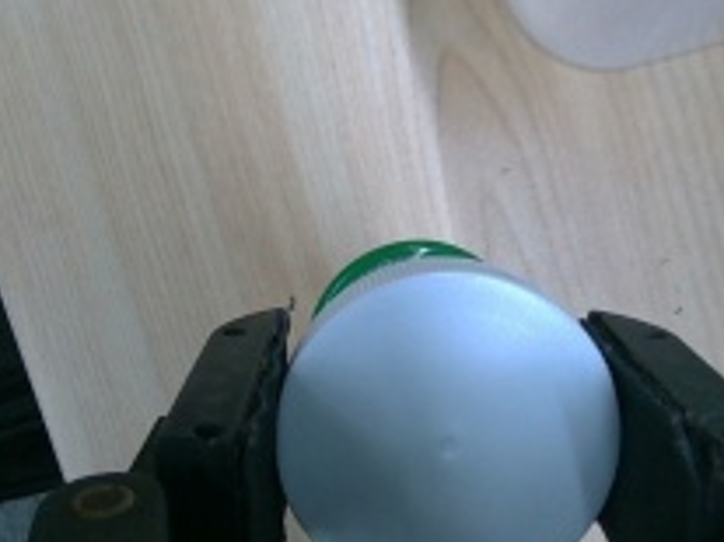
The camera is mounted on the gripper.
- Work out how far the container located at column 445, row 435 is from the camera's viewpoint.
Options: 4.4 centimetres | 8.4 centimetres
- 8.4 centimetres
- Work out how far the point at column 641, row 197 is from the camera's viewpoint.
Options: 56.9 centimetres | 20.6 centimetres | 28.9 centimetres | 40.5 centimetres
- 20.6 centimetres
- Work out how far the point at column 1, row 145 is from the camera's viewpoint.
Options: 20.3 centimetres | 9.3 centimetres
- 20.3 centimetres
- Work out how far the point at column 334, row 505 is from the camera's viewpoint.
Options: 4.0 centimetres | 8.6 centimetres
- 8.6 centimetres
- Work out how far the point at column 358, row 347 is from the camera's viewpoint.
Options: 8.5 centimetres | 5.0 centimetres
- 8.5 centimetres
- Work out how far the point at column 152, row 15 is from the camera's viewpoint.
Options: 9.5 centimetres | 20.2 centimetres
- 20.2 centimetres
